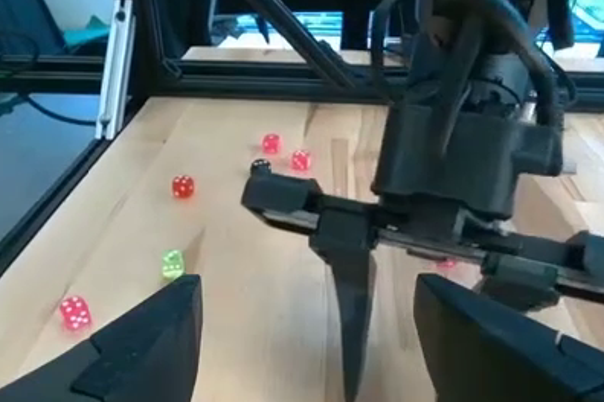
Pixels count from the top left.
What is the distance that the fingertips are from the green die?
228 mm.
